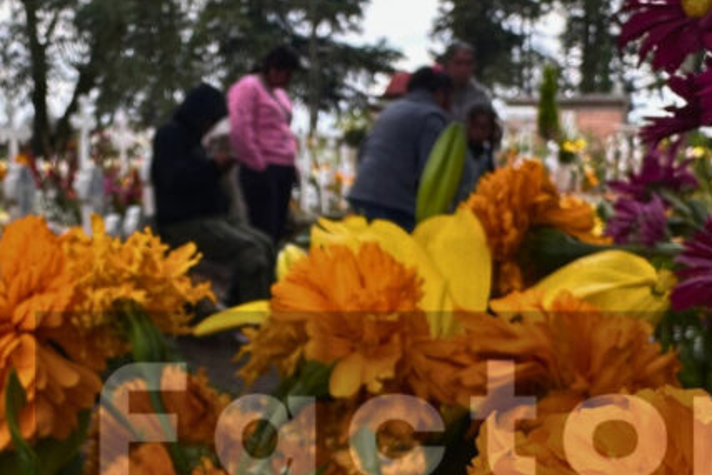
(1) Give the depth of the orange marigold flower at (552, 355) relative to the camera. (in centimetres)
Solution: Roughly 51.3 cm
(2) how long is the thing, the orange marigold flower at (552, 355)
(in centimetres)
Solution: Roughly 7.9 cm
